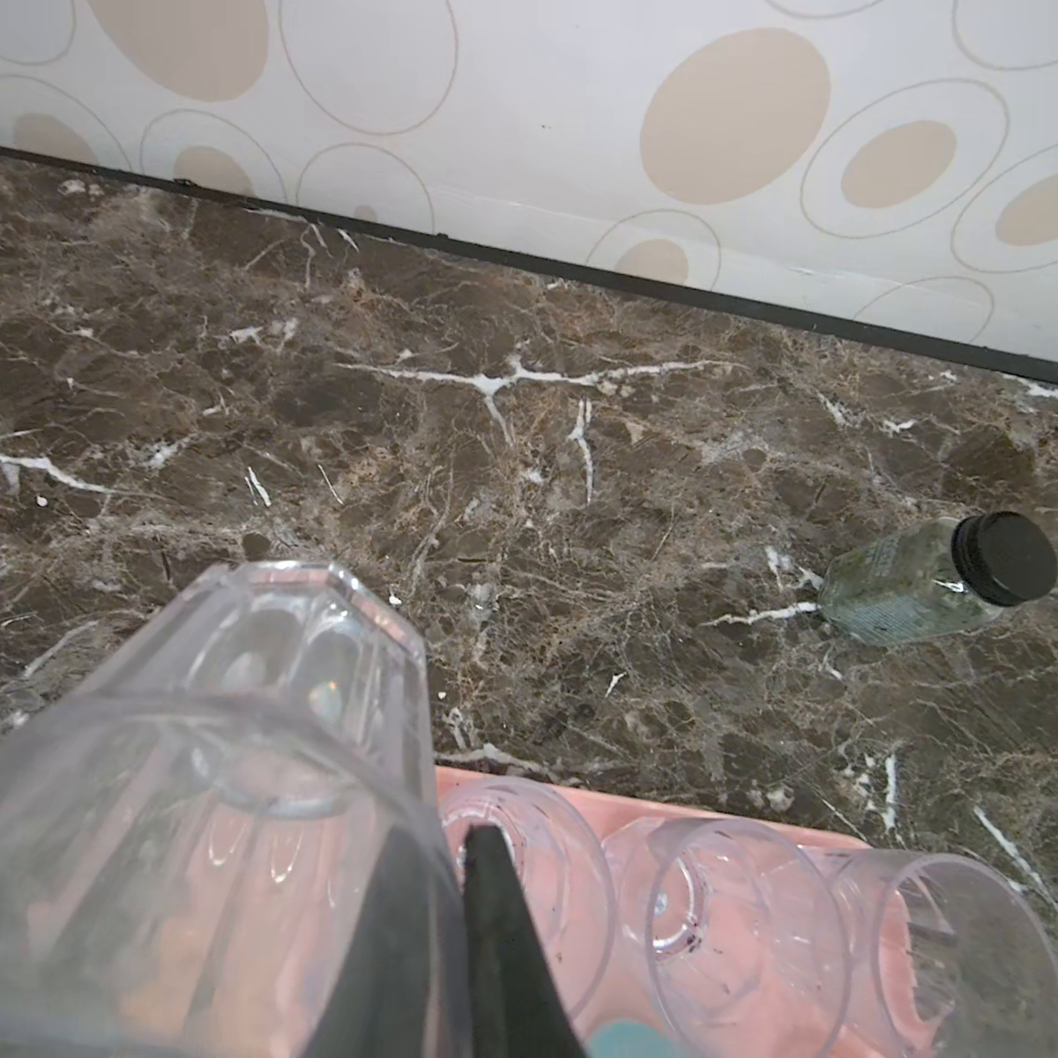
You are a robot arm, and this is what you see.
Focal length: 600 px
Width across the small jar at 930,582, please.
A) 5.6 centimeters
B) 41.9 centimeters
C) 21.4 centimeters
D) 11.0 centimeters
A)
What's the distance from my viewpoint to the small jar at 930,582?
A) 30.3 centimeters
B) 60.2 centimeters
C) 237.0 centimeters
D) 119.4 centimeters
A)
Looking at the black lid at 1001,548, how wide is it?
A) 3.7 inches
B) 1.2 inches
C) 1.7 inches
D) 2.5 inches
C)
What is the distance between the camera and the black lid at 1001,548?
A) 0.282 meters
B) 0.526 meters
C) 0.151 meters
A)
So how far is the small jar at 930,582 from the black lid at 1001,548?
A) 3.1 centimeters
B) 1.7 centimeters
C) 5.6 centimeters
A)
